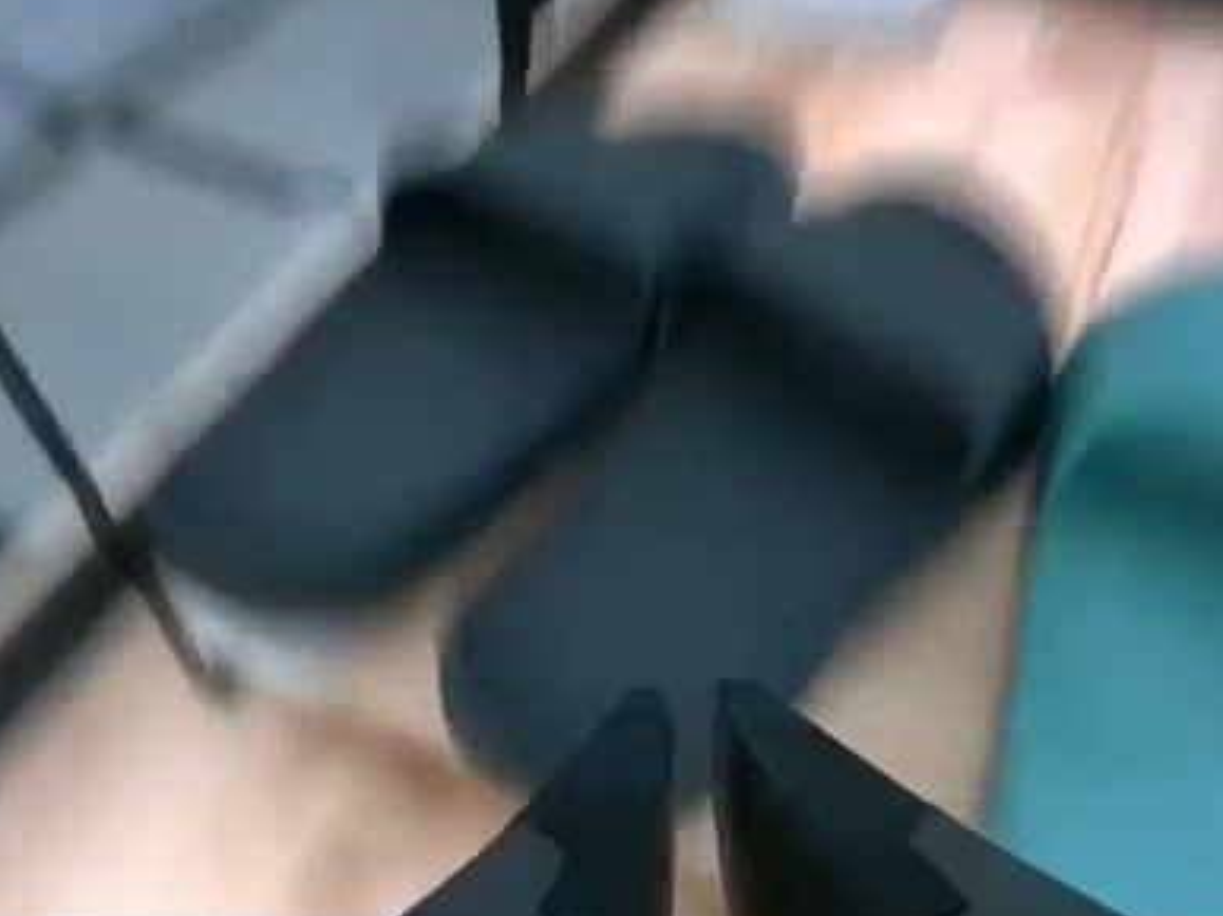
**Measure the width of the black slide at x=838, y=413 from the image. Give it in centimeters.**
7.6 centimeters

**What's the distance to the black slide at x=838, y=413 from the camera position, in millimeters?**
264 millimeters

